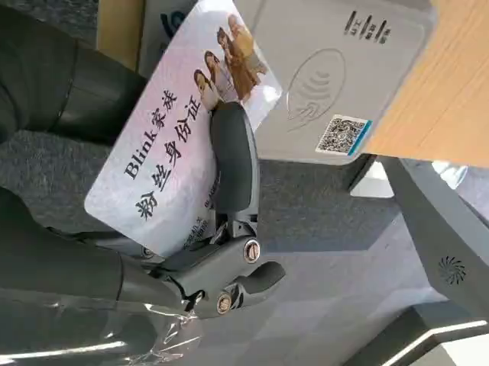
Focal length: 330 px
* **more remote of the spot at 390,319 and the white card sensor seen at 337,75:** spot at 390,319
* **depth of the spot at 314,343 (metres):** 2.98
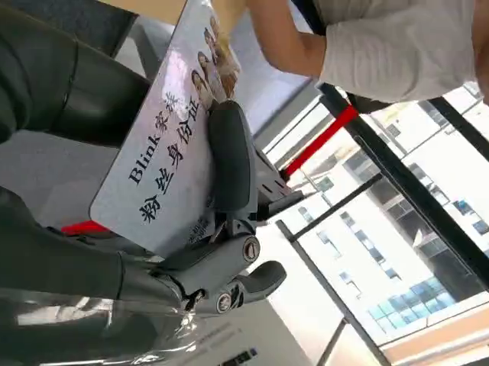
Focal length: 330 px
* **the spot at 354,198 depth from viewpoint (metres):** 3.79
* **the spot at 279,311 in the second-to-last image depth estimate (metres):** 2.28
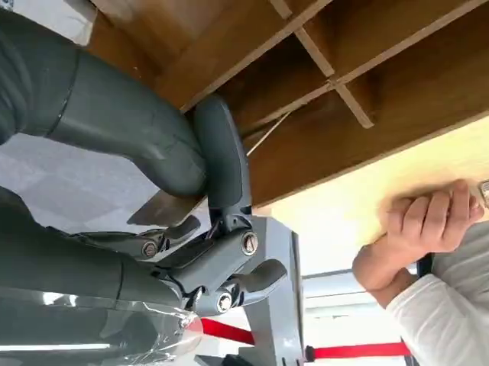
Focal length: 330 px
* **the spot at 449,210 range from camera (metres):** 0.43
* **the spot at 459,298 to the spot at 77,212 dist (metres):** 2.36
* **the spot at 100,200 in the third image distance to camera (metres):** 2.21
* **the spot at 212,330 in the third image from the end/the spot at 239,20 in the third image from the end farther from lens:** spot at 212,330 in the third image from the end
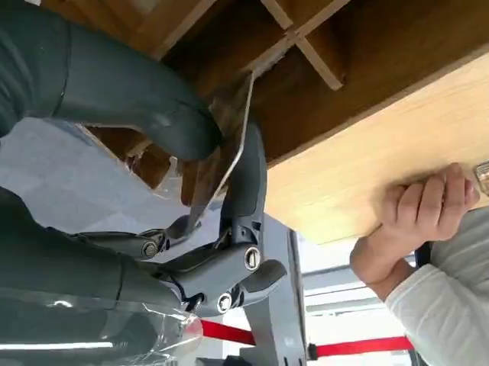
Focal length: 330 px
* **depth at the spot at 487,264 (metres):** 0.67
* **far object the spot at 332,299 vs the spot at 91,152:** spot at 332,299
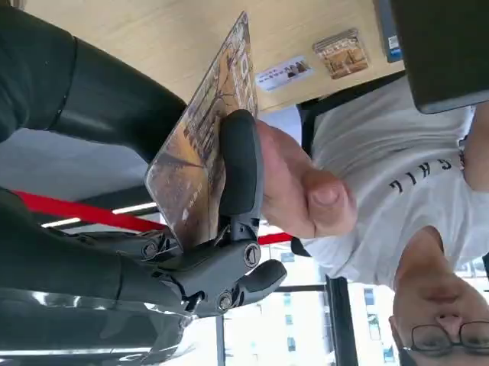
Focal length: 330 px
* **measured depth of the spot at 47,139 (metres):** 2.42
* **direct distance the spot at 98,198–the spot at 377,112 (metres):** 3.96
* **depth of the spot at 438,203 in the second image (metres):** 3.22
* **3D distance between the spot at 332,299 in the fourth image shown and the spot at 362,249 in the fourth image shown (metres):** 3.95
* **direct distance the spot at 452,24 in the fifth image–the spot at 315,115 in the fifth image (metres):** 0.72
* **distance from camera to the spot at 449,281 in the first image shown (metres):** 1.16
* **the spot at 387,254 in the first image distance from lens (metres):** 2.24
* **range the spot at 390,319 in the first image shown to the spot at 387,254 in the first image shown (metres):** 1.36
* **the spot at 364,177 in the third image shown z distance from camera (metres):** 0.42
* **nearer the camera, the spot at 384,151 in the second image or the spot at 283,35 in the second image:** spot at 283,35 in the second image
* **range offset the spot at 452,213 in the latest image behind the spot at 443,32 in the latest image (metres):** 0.57
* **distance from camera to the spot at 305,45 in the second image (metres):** 0.70
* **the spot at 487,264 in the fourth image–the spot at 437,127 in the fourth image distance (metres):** 0.47
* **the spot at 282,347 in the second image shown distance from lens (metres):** 3.13
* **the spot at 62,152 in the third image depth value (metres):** 1.71
